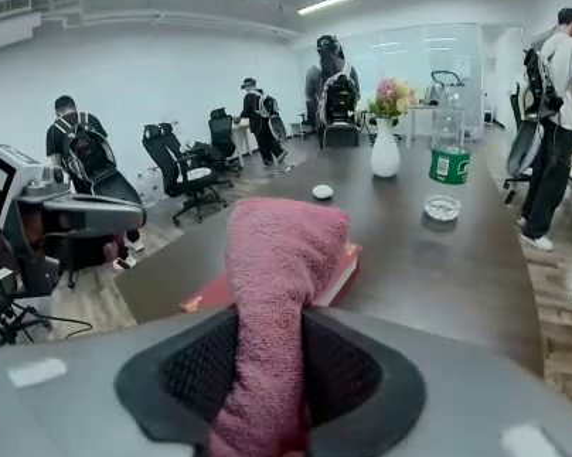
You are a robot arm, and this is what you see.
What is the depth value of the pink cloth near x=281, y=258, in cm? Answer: roughly 10.8 centimetres
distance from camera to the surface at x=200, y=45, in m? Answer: roughly 2.774 metres
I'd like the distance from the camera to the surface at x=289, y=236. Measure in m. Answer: roughly 0.112 metres
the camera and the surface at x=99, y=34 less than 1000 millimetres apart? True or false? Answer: false
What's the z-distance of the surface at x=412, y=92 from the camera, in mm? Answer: roughly 494 millimetres
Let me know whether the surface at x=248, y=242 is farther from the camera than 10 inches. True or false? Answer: false
